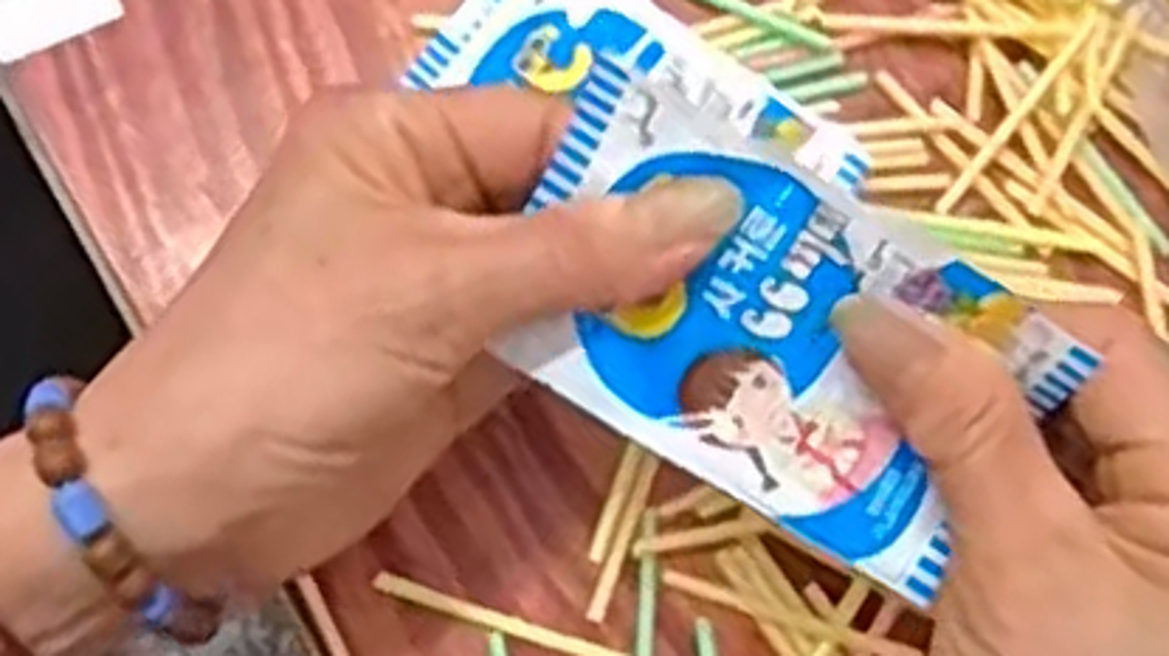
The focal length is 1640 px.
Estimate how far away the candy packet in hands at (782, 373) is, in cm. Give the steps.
Endpoints: (575, 94), (1074, 394)
Actual size ≈ 10.9 cm
Apparent size = √((1074 − 575)² + (394 − 94)²) = 582 px
Depth = focal length × actual size ÷ apparent size = 1640 × 10.9 ÷ 582 = 30.7 cm
